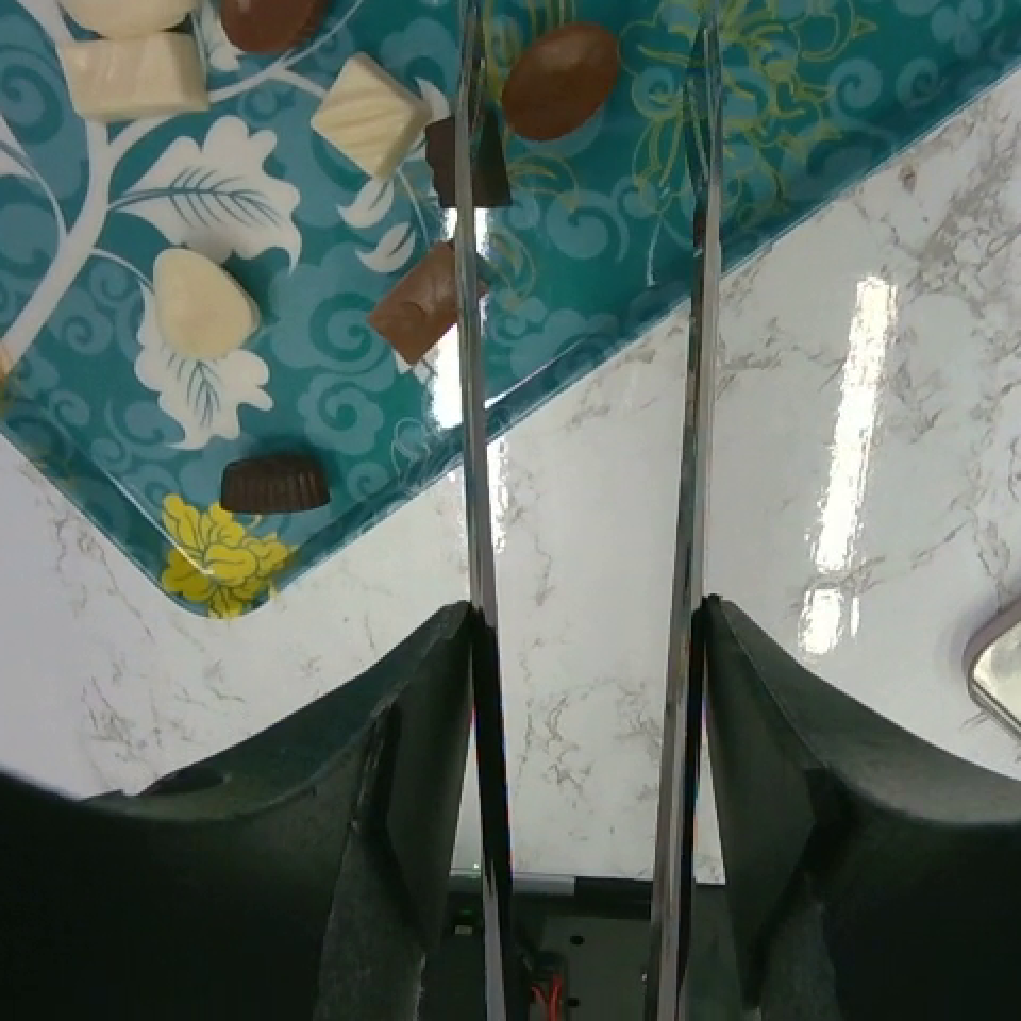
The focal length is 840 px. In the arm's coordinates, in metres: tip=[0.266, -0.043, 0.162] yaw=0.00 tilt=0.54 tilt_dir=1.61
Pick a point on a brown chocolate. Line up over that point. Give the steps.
Brown chocolate: pixel (490, 164)
Spot straight below the gripper: (602, 423)
Error right in the image: about -0.033 m
Error up in the image: about 0.084 m
Image right, in the arm's axes = (cos(yaw), sin(yaw)) = (cos(0.00), sin(0.00)) = (1.000, 0.000)
Image up, in the arm's axes = (-sin(yaw), cos(yaw)) = (0.000, 1.000)
Move = error right * image right + error up * image up = -0.033 * (1.000, 0.000) + 0.084 * (0.000, 1.000) = (-0.033, 0.084) m
Target = tip + move = (0.266, -0.043) + (-0.033, 0.084) = (0.233, 0.041) m
Length of the move = sqrt((-0.033)^2 + 0.084^2) = 0.090 m
Already lined up (within 0.02 m)? 0.090 >= 0.02, so no
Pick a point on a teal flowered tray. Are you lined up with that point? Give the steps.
Teal flowered tray: pixel (41, 213)
Spot straight below the gripper: (602, 423)
Error right in the image: about -0.180 m
Error up in the image: about 0.072 m
Image right, in the arm's axes = (cos(yaw), sin(yaw)) = (cos(0.00), sin(0.00)) = (1.000, 0.000)
Image up, in the arm's axes = (-sin(yaw), cos(yaw)) = (0.000, 1.000)
Move = error right * image right + error up * image up = -0.180 * (1.000, 0.000) + 0.072 * (0.000, 1.000) = (-0.180, 0.072) m
Target = tip + move = (0.266, -0.043) + (-0.180, 0.072) = (0.086, 0.029) m
Length of the move = sqrt((-0.180)^2 + 0.072^2) = 0.194 m
Lined up (within 0.02 m)? 0.194 >= 0.02, so no
